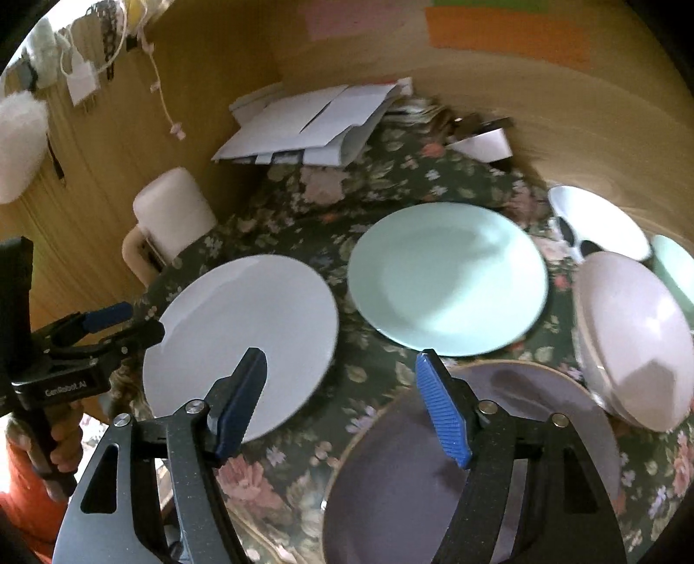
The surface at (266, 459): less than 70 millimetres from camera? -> no
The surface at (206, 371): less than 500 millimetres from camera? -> yes
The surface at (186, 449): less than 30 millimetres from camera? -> no
